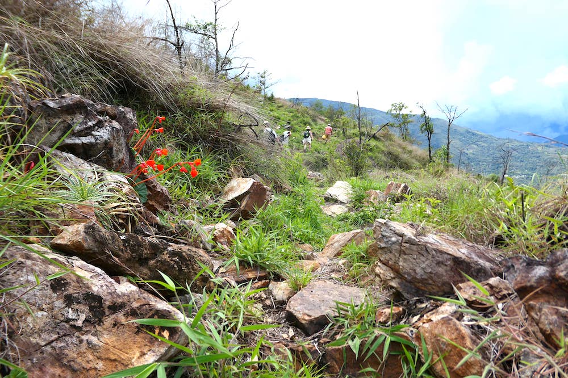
Question: Tell me which of the stone at [134, 255] and the flat rock at [320, 303] is more distant from the lens.
Answer: the flat rock

